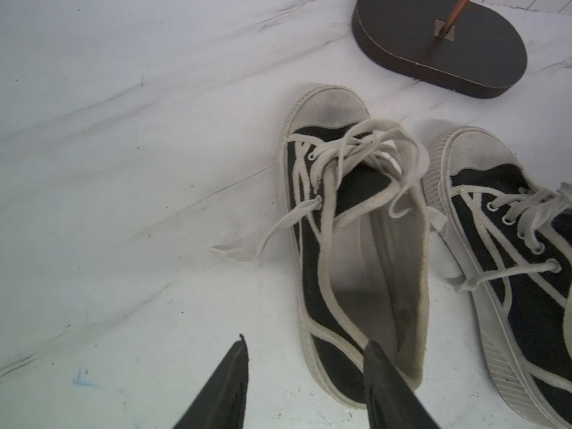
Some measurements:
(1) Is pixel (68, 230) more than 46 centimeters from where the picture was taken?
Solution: no
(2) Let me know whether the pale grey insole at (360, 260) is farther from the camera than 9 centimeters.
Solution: yes
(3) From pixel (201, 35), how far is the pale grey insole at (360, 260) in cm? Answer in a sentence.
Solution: My estimate is 26.4 centimeters.
